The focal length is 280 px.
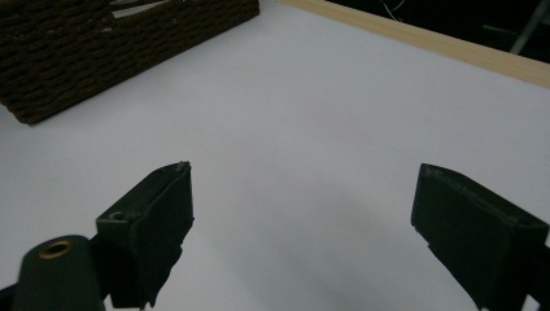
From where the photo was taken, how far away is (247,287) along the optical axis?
7.91 inches

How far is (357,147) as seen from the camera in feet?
0.911

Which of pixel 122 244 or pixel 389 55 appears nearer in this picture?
pixel 122 244

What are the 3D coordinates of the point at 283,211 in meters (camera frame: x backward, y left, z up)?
(-0.238, -0.007, -0.048)

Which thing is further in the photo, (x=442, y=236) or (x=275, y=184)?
(x=275, y=184)

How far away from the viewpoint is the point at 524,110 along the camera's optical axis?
292 millimetres

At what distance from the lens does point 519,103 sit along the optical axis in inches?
11.82

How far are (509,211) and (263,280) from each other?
17.0cm

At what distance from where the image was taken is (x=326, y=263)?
0.680ft

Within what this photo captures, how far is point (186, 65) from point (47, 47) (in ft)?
0.505

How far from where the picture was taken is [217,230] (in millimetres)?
232

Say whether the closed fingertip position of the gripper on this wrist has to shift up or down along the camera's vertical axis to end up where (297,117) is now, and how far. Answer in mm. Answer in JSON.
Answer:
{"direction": "up", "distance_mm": 49}

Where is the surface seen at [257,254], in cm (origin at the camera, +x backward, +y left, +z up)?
(-21.6, 1.3, -7.6)

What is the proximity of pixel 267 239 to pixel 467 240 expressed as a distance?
16.6 cm

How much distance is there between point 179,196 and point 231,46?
38.7 cm

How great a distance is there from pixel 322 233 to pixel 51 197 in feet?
0.839

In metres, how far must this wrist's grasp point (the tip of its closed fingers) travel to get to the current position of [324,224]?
0.129

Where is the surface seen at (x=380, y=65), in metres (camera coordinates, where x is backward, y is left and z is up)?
(-0.364, -0.138, 0.117)

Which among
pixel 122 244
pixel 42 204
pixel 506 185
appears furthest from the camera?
pixel 42 204

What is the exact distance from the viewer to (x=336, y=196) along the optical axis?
24.4cm

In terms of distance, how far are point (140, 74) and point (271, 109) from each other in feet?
0.667

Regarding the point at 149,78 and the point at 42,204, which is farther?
the point at 149,78

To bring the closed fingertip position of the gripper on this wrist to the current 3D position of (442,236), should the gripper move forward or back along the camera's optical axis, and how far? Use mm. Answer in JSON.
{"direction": "back", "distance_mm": 30}

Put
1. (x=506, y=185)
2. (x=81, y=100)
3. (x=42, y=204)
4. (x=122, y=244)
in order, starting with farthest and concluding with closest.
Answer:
(x=81, y=100), (x=42, y=204), (x=506, y=185), (x=122, y=244)

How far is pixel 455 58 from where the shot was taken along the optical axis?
1.300ft

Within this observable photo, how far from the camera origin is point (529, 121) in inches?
11.10

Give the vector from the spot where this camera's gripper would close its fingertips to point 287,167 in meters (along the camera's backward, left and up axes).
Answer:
(-0.155, -0.003, -0.005)
